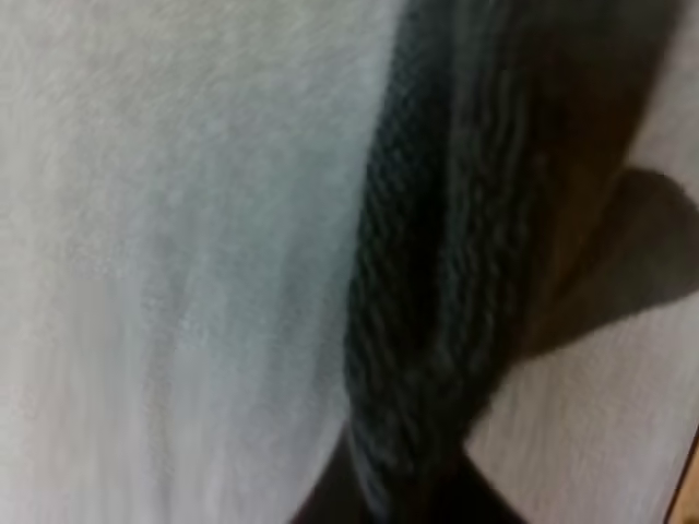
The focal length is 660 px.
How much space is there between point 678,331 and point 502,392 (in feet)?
0.287

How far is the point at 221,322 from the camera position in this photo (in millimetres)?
382

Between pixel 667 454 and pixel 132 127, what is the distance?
0.320 metres

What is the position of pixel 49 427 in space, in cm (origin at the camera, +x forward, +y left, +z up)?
(45.1, 21.1, -10.3)

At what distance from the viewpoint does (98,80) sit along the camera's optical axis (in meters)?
0.361

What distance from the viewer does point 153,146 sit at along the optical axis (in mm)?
363

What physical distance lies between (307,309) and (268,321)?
0.086ft

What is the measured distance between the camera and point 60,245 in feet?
1.319

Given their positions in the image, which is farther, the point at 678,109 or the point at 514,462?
the point at 514,462

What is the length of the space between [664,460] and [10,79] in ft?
1.320

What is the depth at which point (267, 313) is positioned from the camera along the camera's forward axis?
0.371 meters

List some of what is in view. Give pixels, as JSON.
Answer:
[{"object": "towel", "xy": [436, 284]}]

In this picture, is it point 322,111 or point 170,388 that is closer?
point 322,111

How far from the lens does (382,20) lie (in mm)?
305

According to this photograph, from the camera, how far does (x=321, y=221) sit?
0.344 m

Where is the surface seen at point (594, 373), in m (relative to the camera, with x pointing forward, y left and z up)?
(0.323, -0.112, -0.048)

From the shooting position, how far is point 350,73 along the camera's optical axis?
1.040 ft

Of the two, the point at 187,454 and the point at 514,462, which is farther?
the point at 187,454
